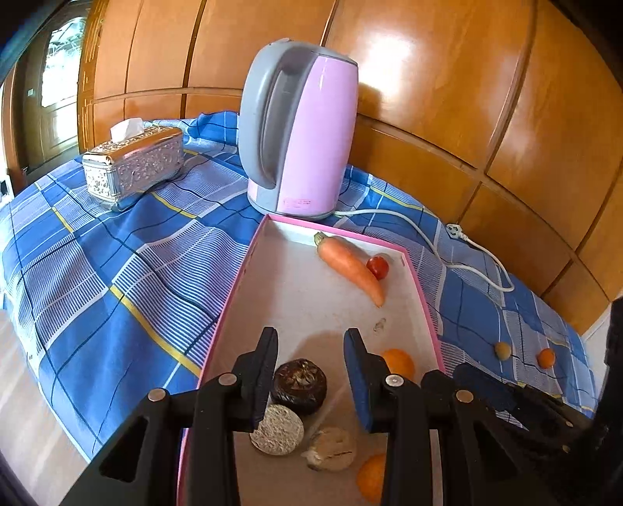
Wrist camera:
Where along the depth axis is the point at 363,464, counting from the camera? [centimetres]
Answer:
12.0 centimetres
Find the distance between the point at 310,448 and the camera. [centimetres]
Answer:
11.9 centimetres
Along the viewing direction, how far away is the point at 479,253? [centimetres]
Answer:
40.8 centimetres
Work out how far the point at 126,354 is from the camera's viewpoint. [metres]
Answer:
0.142 metres
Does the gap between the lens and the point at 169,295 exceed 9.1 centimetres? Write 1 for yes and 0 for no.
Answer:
1
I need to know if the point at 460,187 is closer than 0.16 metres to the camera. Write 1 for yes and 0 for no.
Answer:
0
